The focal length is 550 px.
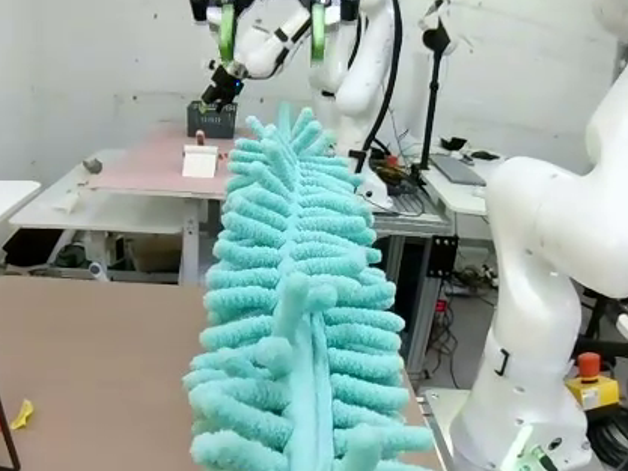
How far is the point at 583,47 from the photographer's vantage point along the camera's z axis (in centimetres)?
345.2

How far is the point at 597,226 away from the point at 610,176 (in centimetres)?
5.9

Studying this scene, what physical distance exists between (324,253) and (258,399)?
56mm

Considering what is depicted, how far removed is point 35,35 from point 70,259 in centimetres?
140.4

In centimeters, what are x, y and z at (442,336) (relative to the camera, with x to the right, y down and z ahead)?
(62.9, 48.1, 258.4)

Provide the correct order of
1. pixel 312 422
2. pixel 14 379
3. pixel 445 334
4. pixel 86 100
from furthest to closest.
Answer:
pixel 86 100
pixel 445 334
pixel 14 379
pixel 312 422

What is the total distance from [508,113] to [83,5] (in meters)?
2.79

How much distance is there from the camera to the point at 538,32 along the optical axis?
3375mm

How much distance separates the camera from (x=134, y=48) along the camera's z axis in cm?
299.8

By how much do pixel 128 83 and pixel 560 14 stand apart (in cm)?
290.9

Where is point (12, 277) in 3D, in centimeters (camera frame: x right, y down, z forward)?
(-45.5, 5.6, 73.9)

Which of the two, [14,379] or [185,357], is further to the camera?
[185,357]

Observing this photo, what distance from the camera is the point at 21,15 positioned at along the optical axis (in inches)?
100.15

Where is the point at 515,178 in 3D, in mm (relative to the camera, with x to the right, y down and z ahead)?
(242, -72, 625)

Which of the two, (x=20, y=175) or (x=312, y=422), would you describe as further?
(x=20, y=175)

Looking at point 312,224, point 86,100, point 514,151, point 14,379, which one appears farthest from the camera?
point 514,151

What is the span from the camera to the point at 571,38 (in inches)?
134.59

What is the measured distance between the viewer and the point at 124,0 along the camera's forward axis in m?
2.88

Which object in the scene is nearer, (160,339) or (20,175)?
(160,339)

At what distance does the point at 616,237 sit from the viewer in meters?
0.51

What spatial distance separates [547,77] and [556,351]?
341.6cm

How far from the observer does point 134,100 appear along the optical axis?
122.09 inches

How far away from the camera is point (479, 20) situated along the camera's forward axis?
10.817ft
